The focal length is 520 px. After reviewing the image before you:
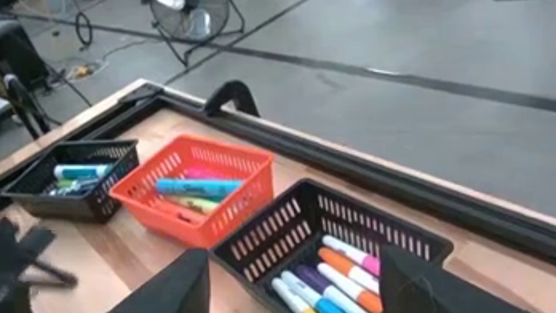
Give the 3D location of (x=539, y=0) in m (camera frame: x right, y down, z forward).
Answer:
(1.305, -0.779, 2.702)

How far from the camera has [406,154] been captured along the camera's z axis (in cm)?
197.0

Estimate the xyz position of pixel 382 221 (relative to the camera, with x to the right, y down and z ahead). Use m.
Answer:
(0.078, 0.049, 0.396)

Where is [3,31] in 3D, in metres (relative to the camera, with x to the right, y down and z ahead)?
(-0.604, -0.276, 1.108)

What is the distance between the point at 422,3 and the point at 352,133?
4.375 feet

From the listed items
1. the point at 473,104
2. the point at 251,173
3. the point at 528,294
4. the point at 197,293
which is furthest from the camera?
the point at 473,104

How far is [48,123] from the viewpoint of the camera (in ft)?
5.079

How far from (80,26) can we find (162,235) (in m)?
4.721

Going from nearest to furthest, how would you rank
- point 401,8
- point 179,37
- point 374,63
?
point 374,63
point 401,8
point 179,37

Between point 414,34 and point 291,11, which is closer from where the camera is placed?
point 414,34

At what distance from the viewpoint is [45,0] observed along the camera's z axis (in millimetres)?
5309

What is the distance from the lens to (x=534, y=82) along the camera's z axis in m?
2.122

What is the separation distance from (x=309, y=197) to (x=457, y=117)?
176.7 cm

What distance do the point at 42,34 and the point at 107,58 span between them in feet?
4.453

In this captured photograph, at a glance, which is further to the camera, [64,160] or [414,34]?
[414,34]

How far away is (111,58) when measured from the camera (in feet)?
13.142

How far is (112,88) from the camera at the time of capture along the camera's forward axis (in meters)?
3.430

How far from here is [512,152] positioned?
5.951 ft

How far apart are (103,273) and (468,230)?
0.350m

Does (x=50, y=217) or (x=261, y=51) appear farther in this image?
(x=261, y=51)

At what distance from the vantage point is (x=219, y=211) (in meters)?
0.457

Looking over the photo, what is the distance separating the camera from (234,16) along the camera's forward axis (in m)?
3.855

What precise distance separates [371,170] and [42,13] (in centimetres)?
560.8
